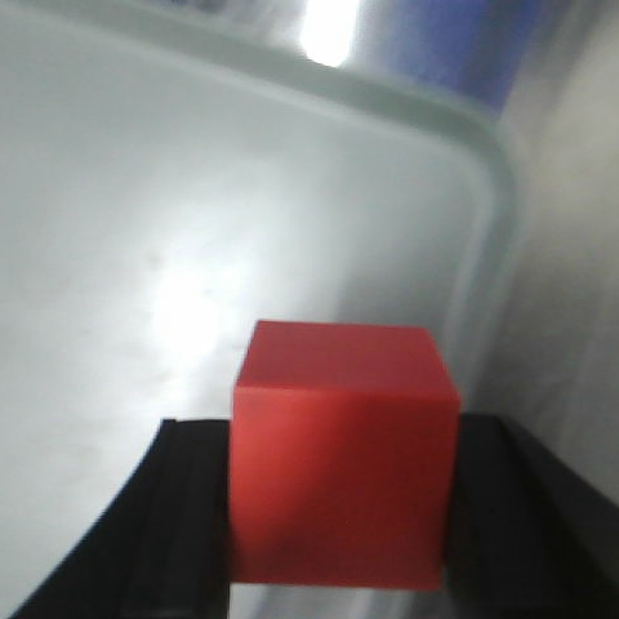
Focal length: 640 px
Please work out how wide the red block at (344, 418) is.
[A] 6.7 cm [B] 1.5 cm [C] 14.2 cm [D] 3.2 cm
D
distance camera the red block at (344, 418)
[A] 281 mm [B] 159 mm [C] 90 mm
C
